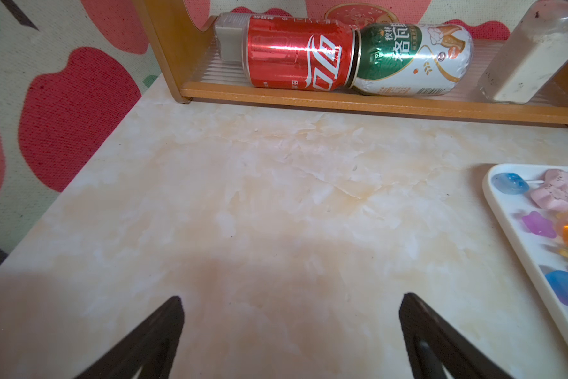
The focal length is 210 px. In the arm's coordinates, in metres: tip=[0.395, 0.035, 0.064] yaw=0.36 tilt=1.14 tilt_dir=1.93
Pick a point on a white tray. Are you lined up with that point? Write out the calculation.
White tray: pixel (536, 249)
Going straight down, the gripper lands at: (287, 324)
Offset right in the image ≈ 0.195 m
Offset up in the image ≈ 0.047 m
Image right, in the arm's axes = (cos(yaw), sin(yaw)) = (cos(0.36), sin(0.36)) = (0.936, 0.352)
Image up, in the arm's axes = (-sin(yaw), cos(yaw)) = (-0.352, 0.936)
Move = offset right × image right + offset up × image up = 0.195 × (0.936, 0.352) + 0.047 × (-0.352, 0.936) = (0.166, 0.113) m
Target = tip + move = (0.395, 0.035) + (0.166, 0.113) = (0.561, 0.148) m
Length of the move = √(0.166² + 0.113²) = 0.201 m
Lined up (within 0.02 m)? 0.201 ≥ 0.02, so no
